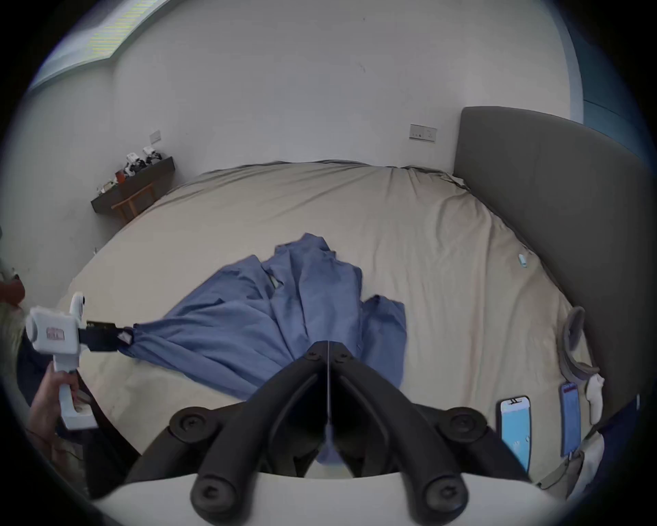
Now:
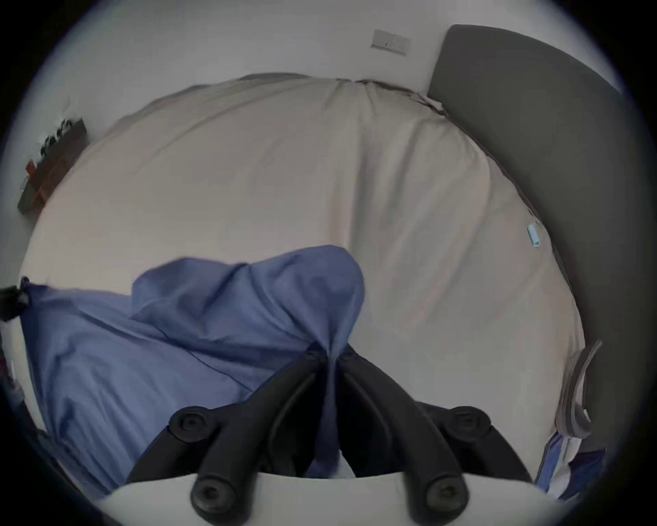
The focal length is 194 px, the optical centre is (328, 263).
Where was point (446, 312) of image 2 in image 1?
[455, 286]
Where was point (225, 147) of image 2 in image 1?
[341, 215]
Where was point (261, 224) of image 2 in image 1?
[375, 252]
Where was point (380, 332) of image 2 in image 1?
[427, 288]
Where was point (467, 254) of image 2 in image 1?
[467, 266]
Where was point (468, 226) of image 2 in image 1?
[468, 256]
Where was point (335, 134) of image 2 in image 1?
[398, 214]
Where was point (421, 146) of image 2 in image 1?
[445, 217]
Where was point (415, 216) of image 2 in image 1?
[439, 251]
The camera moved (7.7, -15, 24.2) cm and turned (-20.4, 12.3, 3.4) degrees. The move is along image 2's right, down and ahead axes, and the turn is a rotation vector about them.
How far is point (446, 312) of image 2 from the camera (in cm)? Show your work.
Match in image 1: (455, 286)
Lens distortion: too large to triangulate
Estimated depth ≈ 16.1 cm
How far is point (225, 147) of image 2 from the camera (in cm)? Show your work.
Match in image 1: (341, 215)
Lens distortion: too large to triangulate
Estimated depth ≈ 25.2 cm
